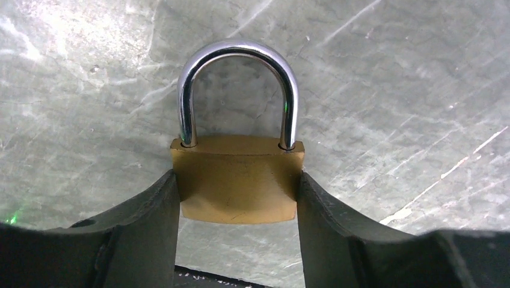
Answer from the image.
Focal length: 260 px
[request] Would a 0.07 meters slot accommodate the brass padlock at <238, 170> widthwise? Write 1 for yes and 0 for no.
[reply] 1
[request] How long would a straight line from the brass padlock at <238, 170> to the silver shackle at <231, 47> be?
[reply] It comes to 0.056 meters.
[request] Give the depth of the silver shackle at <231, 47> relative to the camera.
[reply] 0.106 meters.
